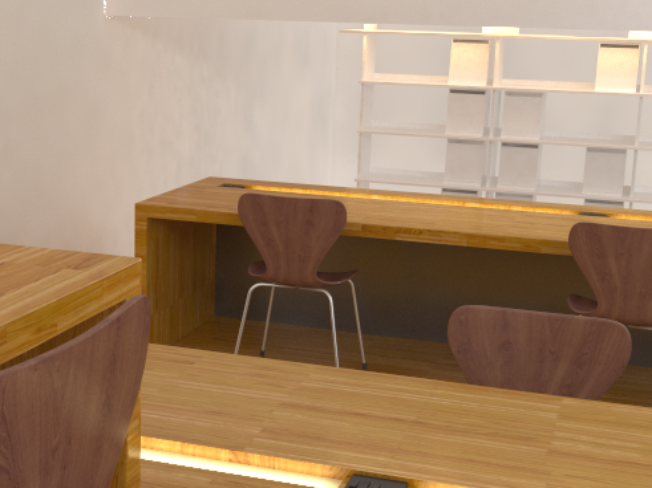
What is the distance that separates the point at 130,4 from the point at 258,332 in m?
2.89

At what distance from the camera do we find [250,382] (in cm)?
232

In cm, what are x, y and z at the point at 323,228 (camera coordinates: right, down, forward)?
(-1, -5, 401)

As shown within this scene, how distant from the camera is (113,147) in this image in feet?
23.9

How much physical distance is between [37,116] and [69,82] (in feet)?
1.33

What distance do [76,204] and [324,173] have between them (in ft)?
18.0

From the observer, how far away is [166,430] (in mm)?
2045

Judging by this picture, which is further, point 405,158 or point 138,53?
point 405,158

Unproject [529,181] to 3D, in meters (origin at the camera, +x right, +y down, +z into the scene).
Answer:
(1.31, -0.41, 7.79)

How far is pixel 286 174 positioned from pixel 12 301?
950 cm

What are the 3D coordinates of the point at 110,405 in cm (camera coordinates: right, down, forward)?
(-20, 15, 107)

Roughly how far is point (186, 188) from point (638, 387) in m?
1.87

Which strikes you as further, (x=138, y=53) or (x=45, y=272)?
(x=138, y=53)

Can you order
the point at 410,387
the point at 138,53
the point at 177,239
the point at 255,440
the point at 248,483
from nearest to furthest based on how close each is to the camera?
the point at 248,483 < the point at 255,440 < the point at 410,387 < the point at 177,239 < the point at 138,53

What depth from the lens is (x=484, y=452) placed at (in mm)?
2016

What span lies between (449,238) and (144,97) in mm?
4109

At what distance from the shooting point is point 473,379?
264 centimetres

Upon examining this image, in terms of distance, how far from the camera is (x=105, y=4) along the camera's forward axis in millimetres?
7003

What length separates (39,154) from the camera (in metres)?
6.39

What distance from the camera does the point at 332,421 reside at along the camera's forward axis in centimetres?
213

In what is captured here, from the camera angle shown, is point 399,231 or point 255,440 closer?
point 255,440

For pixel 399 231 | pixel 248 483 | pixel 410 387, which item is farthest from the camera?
pixel 399 231

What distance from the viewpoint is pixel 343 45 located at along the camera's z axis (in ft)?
39.8
